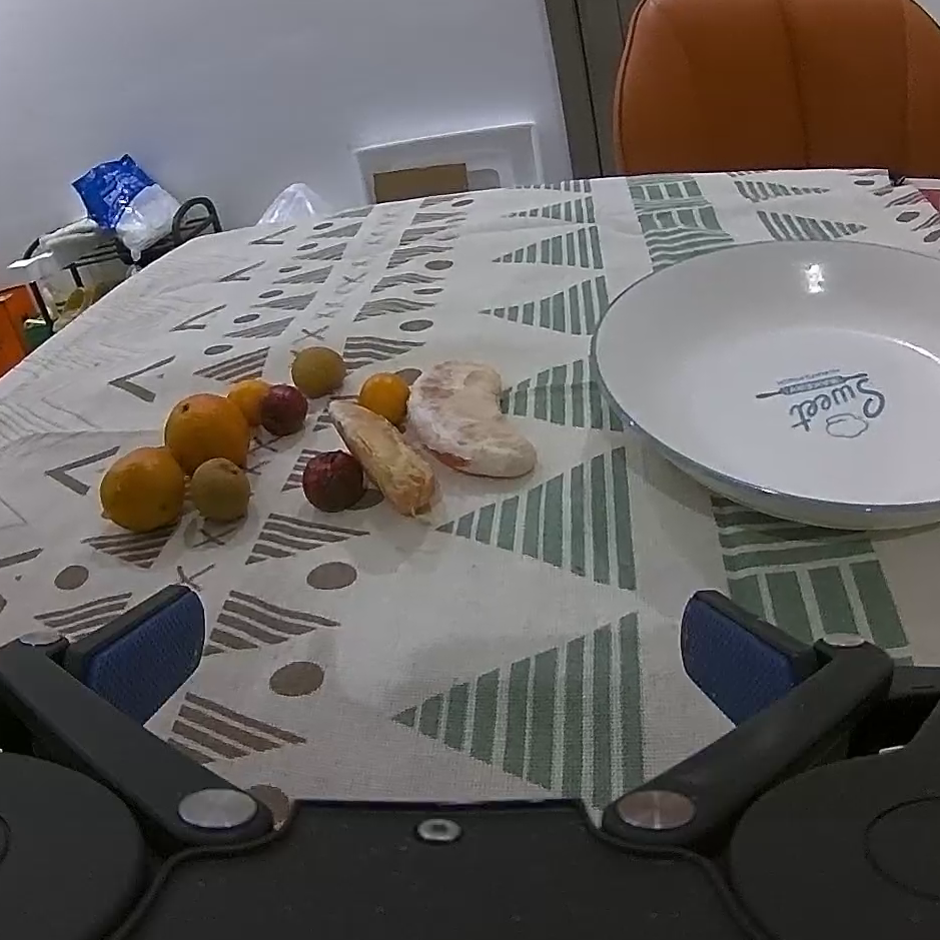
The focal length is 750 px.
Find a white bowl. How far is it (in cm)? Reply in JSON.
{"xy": [826, 383], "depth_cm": 29.8}
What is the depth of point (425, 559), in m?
0.269
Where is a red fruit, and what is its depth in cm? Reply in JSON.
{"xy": [330, 479], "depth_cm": 30.0}
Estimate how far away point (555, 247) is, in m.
0.483
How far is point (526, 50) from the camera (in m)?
1.624
